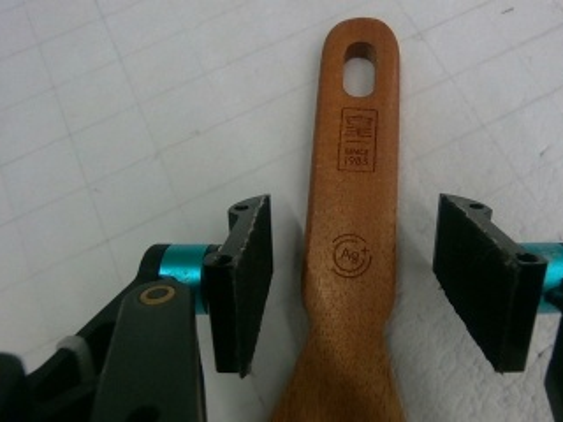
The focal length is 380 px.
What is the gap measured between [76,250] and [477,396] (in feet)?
0.394

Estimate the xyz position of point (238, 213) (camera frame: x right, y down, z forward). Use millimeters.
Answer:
(-9, 1, 85)

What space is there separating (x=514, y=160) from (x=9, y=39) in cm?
17.6

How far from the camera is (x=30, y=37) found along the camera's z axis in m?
0.142

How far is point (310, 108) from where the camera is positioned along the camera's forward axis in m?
0.122

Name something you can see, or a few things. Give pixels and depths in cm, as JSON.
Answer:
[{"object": "spatula", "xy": [356, 176], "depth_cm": 10.4}]

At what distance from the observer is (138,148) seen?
12.6 centimetres

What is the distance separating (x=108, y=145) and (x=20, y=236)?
3.8cm

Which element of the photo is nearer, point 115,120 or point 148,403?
point 148,403

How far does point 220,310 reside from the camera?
0.067 meters

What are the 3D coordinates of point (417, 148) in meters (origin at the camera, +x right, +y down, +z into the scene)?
(0.042, -0.019, 0.115)

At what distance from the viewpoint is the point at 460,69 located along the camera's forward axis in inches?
4.72

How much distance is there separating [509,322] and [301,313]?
0.056 meters

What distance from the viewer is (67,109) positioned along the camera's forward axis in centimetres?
13.3

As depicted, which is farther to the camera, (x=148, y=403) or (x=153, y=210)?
(x=153, y=210)

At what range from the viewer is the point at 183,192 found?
0.120 meters

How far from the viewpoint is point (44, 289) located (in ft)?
0.384

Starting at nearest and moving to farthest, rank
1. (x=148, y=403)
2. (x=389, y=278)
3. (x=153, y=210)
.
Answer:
(x=148, y=403) → (x=389, y=278) → (x=153, y=210)
